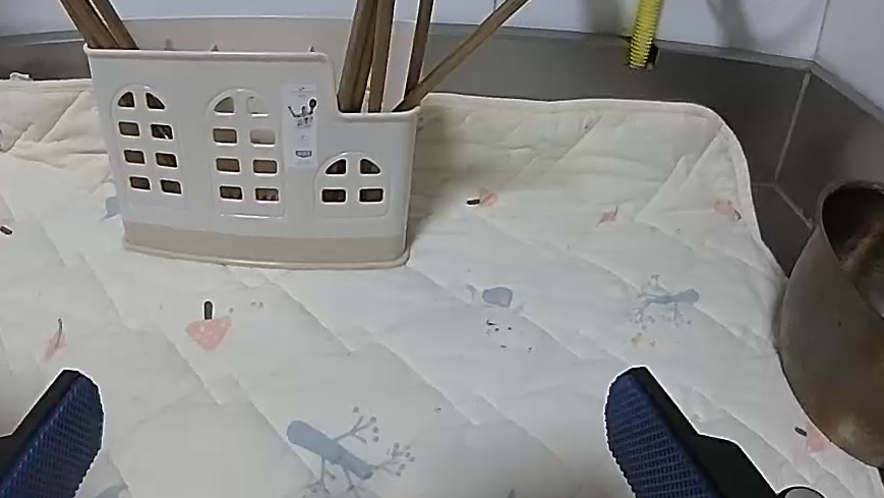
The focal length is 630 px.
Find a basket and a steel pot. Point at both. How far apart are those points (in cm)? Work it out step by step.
Basket: pixel (235, 157), depth: about 36.0 cm
Steel pot: pixel (857, 309), depth: about 23.2 cm
Gap in the image plane: about 32.8 cm
Depth gap = 36.0 - 23.2 = 12.8 cm
Total distance = sqrt(gap in the image plane^2 + depth gap^2) = sqrt(32.8^2 + 12.8^2) = 35.2 cm
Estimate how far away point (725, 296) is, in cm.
36.5
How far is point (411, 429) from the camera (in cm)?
29.2
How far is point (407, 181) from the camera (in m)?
0.37
